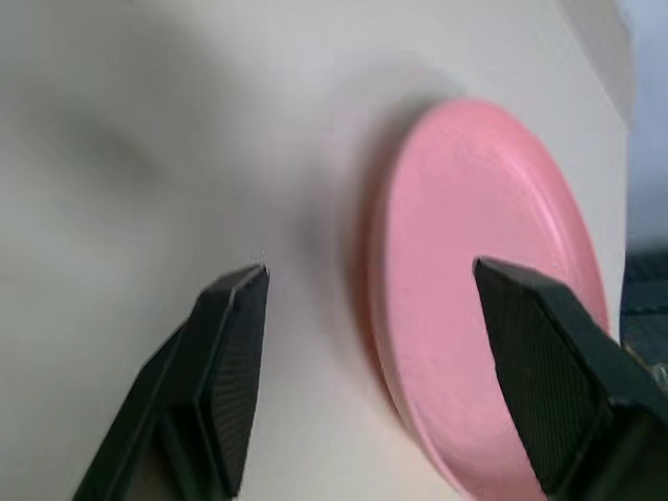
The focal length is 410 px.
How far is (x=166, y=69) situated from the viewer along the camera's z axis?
13.3cm

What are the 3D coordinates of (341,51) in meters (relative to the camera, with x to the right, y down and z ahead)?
(0.006, -0.091, 0.187)

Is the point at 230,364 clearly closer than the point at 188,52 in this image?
Yes

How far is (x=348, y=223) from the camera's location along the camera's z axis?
17.2 centimetres

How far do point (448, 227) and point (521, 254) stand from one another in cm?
7.3

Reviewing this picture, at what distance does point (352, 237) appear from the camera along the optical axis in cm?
17.2

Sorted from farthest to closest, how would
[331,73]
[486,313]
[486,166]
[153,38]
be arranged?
[486,166] → [331,73] → [153,38] → [486,313]

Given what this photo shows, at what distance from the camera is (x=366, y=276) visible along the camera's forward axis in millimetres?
174

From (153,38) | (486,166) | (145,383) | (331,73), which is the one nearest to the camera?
(145,383)

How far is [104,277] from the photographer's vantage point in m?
0.110

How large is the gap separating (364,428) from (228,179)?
10.5 centimetres

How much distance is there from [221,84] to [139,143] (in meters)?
0.040

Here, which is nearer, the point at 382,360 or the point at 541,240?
the point at 382,360

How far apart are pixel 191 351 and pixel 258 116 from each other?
0.110m

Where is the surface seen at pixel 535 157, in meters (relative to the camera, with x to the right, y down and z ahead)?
(0.131, -0.059, 0.260)

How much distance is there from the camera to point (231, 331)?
0.229ft

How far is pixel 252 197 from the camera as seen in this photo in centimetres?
14.5

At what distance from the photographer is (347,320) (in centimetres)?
16.2

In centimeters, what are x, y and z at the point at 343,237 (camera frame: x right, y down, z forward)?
(0.6, -0.5, 16.9)

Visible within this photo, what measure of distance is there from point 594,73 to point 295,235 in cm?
45.0

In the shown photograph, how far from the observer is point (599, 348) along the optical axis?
63 mm

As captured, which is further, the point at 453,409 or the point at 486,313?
the point at 453,409

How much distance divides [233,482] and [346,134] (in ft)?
0.474
